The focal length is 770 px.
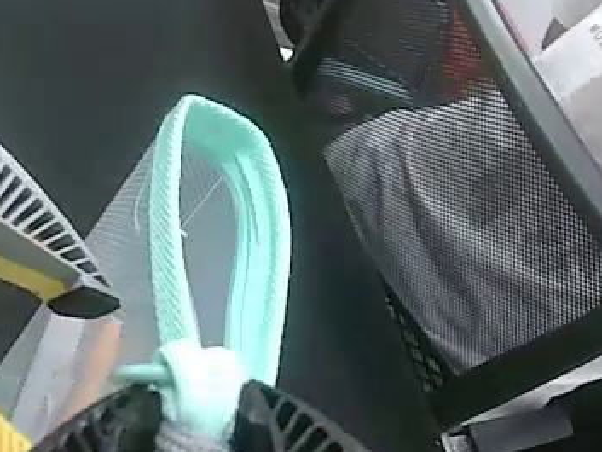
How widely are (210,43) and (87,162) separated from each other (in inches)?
8.26

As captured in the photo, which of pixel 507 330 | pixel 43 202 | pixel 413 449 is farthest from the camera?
pixel 507 330

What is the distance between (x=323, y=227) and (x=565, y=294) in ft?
0.76

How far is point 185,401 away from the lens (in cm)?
12.9

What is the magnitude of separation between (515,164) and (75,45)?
1.342 ft

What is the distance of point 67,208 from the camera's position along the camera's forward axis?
0.45 metres

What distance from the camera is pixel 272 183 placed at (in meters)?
0.21

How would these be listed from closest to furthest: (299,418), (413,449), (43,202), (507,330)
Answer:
(299,418), (43,202), (413,449), (507,330)

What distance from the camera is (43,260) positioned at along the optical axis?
194 mm

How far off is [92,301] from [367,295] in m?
0.41

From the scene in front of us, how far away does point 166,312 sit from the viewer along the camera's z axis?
0.16 m

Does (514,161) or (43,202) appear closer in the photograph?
(43,202)

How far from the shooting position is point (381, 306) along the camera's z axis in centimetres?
61.0

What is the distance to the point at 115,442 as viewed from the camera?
4.24 inches

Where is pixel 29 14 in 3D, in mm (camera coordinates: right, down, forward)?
(-182, -142, 523)

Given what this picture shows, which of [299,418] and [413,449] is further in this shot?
[413,449]

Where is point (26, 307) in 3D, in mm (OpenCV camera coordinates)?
(-142, 42, 390)

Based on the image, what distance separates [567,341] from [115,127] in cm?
39.5

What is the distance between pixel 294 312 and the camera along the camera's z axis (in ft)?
1.75

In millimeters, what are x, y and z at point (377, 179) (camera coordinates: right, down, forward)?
(81, -48, 835)

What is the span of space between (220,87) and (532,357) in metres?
0.35

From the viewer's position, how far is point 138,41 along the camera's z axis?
58.8 centimetres
